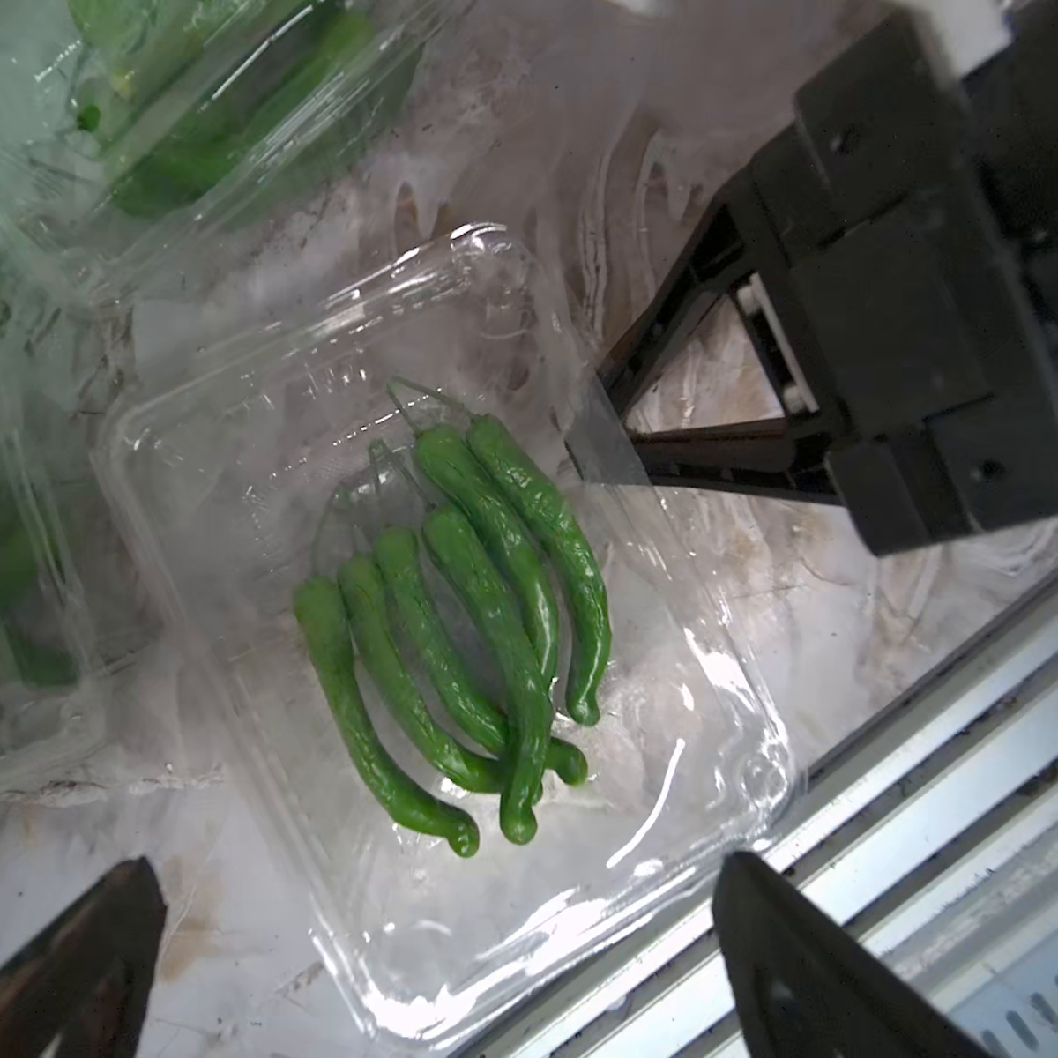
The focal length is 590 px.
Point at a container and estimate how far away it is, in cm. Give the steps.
Pixel: (224, 457)
Opposite edges: (287, 322), (603, 943)
Size in the image = sqrt((603 - 287)**2 + (943 - 322)**2) = 697 px
Real size ~ 26.0 cm
Distance from the camera = focal length * real size / size in the image = 590 * 26.0 / 697 = 22.0 cm
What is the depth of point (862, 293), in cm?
8.8
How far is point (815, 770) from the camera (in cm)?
23.2
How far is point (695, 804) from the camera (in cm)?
23.3
